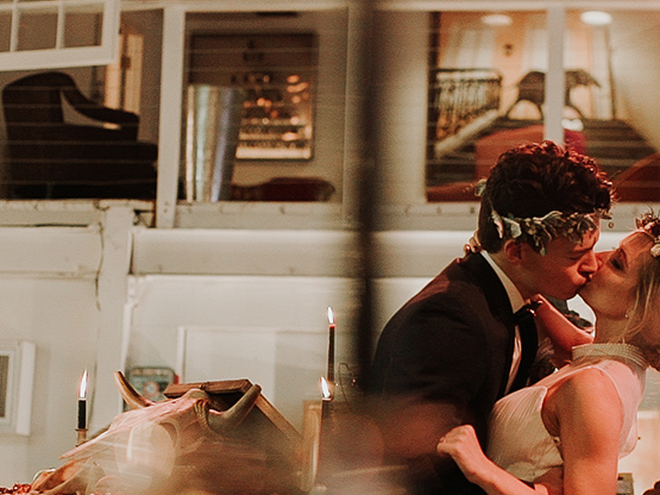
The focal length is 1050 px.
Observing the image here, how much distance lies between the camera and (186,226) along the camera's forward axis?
644 centimetres

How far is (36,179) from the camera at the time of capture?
7.19 metres

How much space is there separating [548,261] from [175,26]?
528 cm

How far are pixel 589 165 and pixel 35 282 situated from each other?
5.43m

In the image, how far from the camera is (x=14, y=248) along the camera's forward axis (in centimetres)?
648

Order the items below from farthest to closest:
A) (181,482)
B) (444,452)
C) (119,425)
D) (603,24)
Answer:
(603,24) > (119,425) > (181,482) > (444,452)

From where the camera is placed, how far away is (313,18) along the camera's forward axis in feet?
31.0

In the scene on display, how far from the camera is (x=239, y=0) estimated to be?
6.39m

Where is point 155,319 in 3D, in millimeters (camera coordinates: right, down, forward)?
(-1083, 449, 6587)

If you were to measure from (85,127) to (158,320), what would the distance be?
1.58m

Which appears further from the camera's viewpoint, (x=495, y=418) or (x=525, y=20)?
(x=525, y=20)

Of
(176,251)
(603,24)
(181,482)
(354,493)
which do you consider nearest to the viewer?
(354,493)

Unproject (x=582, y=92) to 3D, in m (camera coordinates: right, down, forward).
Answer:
(2.17, -1.33, 8.97)

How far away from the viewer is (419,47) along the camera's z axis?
7.89 m

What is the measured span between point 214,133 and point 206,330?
4.13ft

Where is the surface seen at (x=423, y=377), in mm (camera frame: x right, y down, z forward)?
(119, 165, 1316)

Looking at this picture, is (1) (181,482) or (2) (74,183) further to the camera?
(2) (74,183)

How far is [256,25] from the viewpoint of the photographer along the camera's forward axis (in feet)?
32.1

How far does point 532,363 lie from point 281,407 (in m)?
3.63

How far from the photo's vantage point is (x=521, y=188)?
5.40ft

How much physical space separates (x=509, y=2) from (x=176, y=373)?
2964 mm

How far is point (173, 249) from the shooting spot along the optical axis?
20.3 feet

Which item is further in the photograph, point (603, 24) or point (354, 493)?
point (603, 24)
